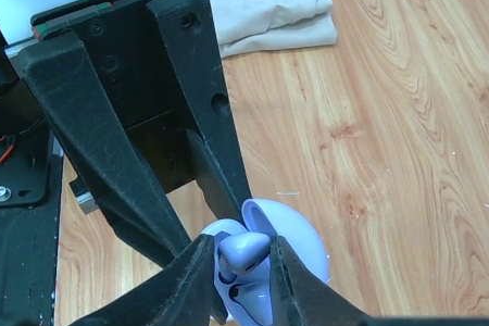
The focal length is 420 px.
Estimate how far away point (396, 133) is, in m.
0.451
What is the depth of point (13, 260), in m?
0.358
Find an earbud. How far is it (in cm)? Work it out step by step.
Position in the image: (242, 252)
Edge pixels: (231, 235), (251, 269)
Size in the image = √((251 − 231)² + (269 − 235)²) = 39 px
Physical size ≈ 1.4 cm
Distance from the camera = focal length × physical size ÷ size in the image = 420 × 1.4 ÷ 39 = 15.1 cm
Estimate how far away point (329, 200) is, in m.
0.409
